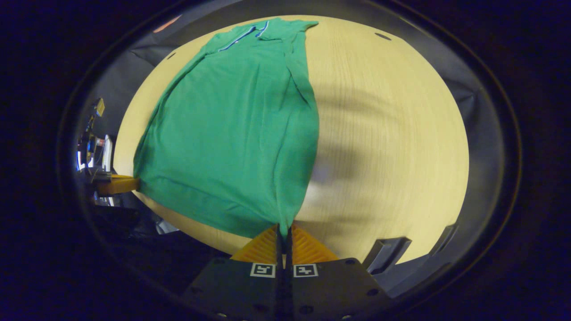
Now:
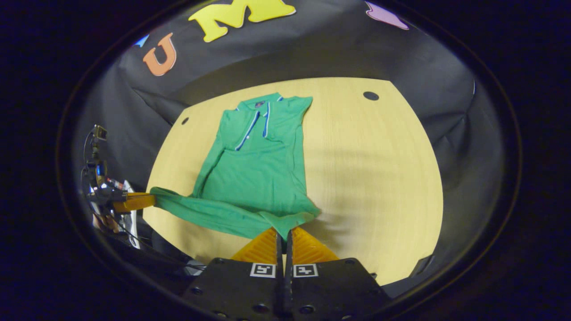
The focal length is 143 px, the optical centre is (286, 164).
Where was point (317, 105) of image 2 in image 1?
[323, 28]
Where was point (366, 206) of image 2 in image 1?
[396, 112]
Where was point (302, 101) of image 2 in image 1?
[306, 22]
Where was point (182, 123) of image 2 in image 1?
[167, 58]
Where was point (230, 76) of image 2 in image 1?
[230, 10]
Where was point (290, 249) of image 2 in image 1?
on the gripper
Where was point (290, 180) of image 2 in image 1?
[285, 66]
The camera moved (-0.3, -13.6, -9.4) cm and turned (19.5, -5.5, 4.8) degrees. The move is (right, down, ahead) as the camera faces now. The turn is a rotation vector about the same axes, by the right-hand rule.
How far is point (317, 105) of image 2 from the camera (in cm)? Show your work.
Same point in image 1: (323, 28)
Lens distortion: too large to triangulate
Depth ≈ 39.9 cm
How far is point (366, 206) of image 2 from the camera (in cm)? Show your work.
Same point in image 1: (396, 112)
Lens distortion: too large to triangulate
Depth ≈ 23.6 cm
